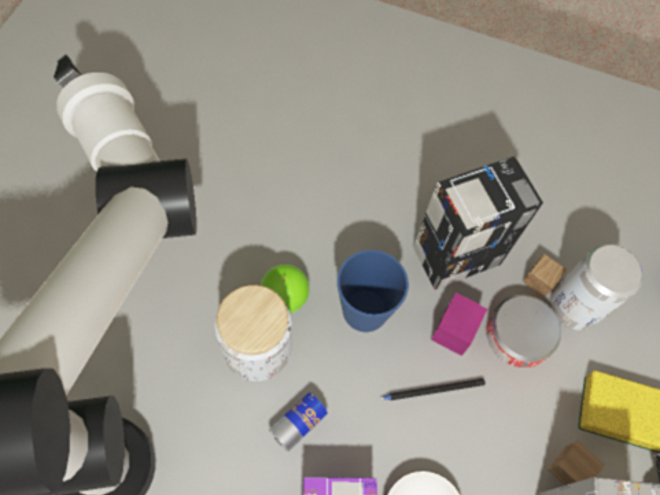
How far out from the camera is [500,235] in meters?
0.77

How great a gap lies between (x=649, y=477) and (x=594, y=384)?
12.1 cm

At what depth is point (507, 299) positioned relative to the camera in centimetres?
82.2

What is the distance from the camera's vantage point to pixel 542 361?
2.640 feet

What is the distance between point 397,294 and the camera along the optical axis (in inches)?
31.25

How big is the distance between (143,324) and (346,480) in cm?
31.0

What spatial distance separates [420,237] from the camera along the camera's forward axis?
2.760 ft

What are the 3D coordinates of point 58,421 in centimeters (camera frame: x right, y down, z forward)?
(-18.4, 11.8, 46.5)

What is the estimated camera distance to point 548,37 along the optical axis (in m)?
1.99

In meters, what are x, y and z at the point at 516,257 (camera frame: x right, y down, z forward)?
(0.246, 0.013, 0.884)

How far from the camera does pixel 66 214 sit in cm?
88.0

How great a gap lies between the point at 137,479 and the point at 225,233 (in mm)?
314

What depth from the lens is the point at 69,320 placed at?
50.9 cm

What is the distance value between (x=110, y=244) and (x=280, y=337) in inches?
8.15

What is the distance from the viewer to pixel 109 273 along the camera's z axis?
0.56 meters

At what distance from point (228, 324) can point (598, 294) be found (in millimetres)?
408

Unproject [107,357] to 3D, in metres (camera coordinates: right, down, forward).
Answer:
(-0.261, 0.129, 0.803)
